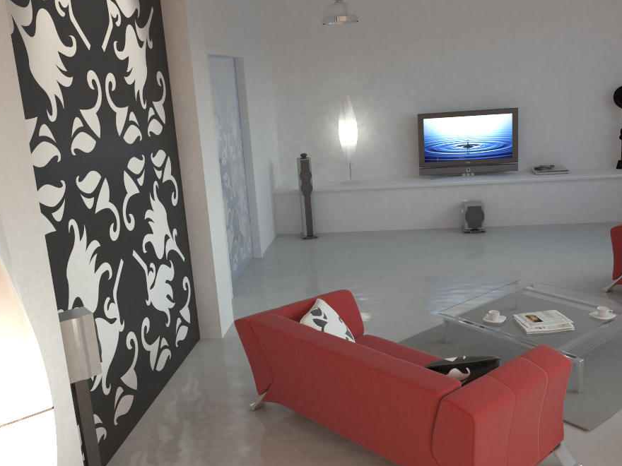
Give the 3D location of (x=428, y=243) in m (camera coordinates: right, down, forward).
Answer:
(1.50, 0.14, 8.02)

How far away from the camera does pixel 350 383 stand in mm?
3313

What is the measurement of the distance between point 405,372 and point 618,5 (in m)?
7.37

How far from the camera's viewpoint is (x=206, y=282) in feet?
17.7

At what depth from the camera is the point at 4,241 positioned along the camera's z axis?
7.29ft

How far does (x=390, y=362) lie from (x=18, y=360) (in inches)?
68.8

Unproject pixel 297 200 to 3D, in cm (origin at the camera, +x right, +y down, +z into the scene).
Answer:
(-20, -47, 893)

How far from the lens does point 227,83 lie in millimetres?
7036

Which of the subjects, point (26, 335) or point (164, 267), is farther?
point (164, 267)

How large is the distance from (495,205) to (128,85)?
578 cm

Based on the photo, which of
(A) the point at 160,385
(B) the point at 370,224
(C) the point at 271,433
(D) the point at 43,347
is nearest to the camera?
(D) the point at 43,347

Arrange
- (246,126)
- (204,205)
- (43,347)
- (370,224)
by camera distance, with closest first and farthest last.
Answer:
(43,347) → (204,205) → (246,126) → (370,224)

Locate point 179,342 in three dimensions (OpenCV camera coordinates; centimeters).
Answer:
(-106, 87, 503)

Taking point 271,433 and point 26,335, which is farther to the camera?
point 271,433

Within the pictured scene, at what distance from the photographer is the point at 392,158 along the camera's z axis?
9.20m

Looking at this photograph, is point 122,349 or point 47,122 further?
point 122,349

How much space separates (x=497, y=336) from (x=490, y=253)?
293 centimetres

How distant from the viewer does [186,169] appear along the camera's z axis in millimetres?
5176

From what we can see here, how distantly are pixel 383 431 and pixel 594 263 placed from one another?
449 cm

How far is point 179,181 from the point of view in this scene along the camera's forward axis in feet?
16.9

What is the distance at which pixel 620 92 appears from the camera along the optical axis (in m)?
8.39

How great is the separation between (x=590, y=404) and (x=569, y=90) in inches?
229

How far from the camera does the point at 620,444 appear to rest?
3617 millimetres
